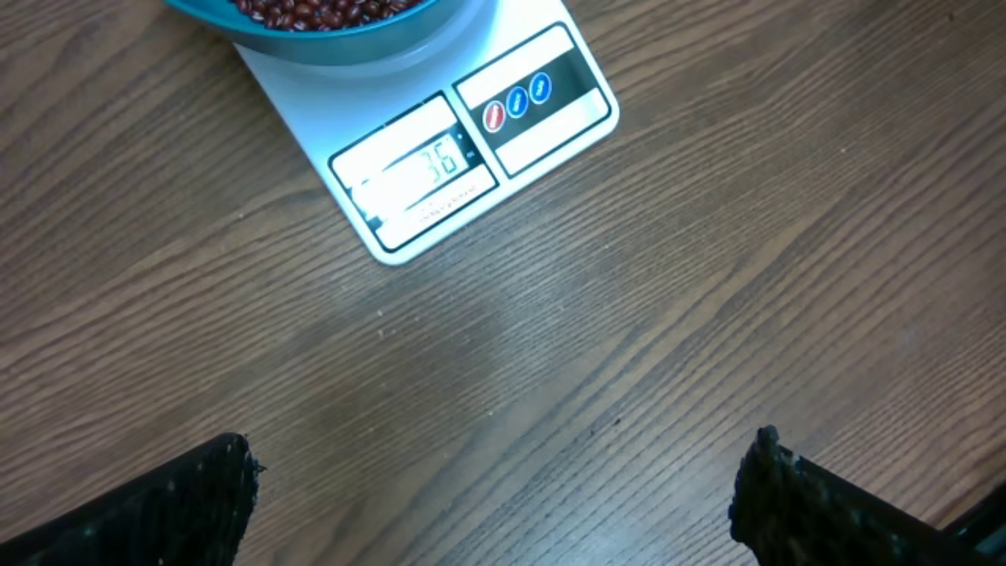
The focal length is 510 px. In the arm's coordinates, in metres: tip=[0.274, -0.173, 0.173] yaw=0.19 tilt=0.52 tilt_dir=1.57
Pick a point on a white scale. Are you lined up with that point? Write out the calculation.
White scale: pixel (431, 128)
Going straight down, the gripper lands at: (465, 362)
Error right in the picture ≈ -0.021 m
Error up in the picture ≈ 0.119 m
Picture right, in the arm's axes = (cos(yaw), sin(yaw)) = (cos(0.19), sin(0.19)) = (0.982, 0.189)
Picture up, in the arm's axes = (-sin(yaw), cos(yaw)) = (-0.189, 0.982)
Move = error right × picture right + error up × picture up = -0.021 × (0.982, 0.189) + 0.119 × (-0.189, 0.982) = (-0.043, 0.113) m
Goal = tip + move = (0.274, -0.173) + (-0.043, 0.113) = (0.231, -0.060) m
Length of the move = √((-0.043)² + 0.113²) = 0.121 m
Lined up (within 0.02 m)? 0.121 ≥ 0.02, so no
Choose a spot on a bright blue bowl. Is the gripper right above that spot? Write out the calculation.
Bright blue bowl: pixel (354, 46)
Going straight down, the gripper lands at: (465, 362)
Error right in the picture ≈ -0.049 m
Error up in the picture ≈ 0.131 m
Picture right, in the arm's axes = (cos(yaw), sin(yaw)) = (cos(0.19), sin(0.19)) = (0.982, 0.189)
Picture up, in the arm's axes = (-sin(yaw), cos(yaw)) = (-0.189, 0.982)
Move = error right × picture right + error up × picture up = -0.049 × (0.982, 0.189) + 0.131 × (-0.189, 0.982) = (-0.073, 0.119) m
Goal = tip + move = (0.274, -0.173) + (-0.073, 0.119) = (0.201, -0.054) m
Length of the move = √((-0.073)² + 0.119²) = 0.140 m
Lined up (within 0.02 m)? 0.140 ≥ 0.02, so no
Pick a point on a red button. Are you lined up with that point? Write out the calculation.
Red button: pixel (494, 117)
Going straight down, the gripper lands at: (465, 362)
Error right in the picture ≈ 0.011 m
Error up in the picture ≈ 0.127 m
Picture right, in the arm's axes = (cos(yaw), sin(yaw)) = (cos(0.19), sin(0.19)) = (0.982, 0.189)
Picture up, in the arm's axes = (-sin(yaw), cos(yaw)) = (-0.189, 0.982)
Move = error right × picture right + error up × picture up = 0.011 × (0.982, 0.189) + 0.127 × (-0.189, 0.982) = (-0.013, 0.127) m
Goal = tip + move = (0.274, -0.173) + (-0.013, 0.127) = (0.261, -0.046) m
Length of the move = √((-0.013)² + 0.127²) = 0.128 m
Lined up (within 0.02 m)? 0.128 ≥ 0.02, so no
